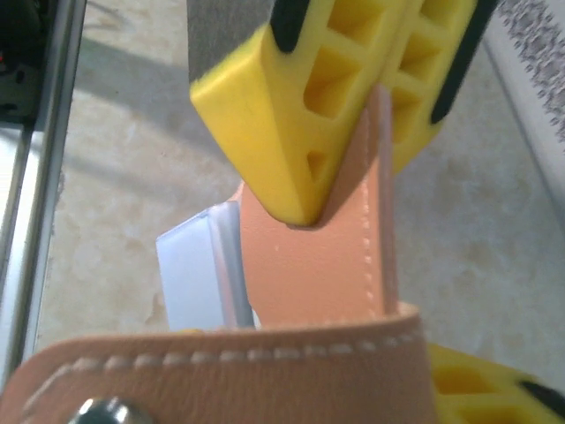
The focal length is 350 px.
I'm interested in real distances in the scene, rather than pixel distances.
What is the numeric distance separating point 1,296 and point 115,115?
0.633 ft

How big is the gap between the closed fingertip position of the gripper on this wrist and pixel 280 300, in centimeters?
1.7

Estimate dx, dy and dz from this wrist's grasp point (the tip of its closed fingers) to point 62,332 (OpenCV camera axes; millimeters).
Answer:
(-171, 55, 173)

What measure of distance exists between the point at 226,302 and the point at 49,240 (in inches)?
9.76

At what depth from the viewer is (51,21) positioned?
0.36 meters

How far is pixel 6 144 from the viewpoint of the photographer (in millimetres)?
305

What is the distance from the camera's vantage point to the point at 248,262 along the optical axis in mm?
96

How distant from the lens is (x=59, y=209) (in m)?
0.30

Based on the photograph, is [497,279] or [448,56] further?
[497,279]

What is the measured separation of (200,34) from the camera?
0.07 metres

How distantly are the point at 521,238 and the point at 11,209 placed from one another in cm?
62.3

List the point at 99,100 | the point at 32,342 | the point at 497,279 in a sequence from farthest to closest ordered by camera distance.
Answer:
the point at 497,279 → the point at 99,100 → the point at 32,342

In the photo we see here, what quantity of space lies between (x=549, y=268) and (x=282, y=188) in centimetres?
59.4

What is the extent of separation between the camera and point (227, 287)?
0.370 ft

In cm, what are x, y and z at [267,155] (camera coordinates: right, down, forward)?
(-0.3, -1.2, 6.8)

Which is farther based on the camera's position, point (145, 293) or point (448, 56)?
point (145, 293)

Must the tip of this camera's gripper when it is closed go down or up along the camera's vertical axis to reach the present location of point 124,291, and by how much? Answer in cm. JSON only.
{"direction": "down", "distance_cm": 2.9}

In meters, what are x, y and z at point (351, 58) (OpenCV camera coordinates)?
(0.013, -0.028, 0.063)

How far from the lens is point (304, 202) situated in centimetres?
7.1

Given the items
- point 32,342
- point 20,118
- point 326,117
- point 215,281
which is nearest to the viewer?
point 326,117

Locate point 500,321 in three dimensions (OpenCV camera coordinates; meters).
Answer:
(0.274, 0.134, 0.433)

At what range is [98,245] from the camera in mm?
300

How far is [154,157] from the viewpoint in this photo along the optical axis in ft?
1.15

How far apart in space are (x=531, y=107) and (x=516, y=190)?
0.647 feet

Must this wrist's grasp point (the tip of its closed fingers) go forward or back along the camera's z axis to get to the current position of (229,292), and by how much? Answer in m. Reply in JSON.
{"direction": "forward", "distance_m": 0.019}

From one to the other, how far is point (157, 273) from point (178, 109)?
7.27 inches

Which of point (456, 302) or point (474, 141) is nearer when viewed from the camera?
point (456, 302)
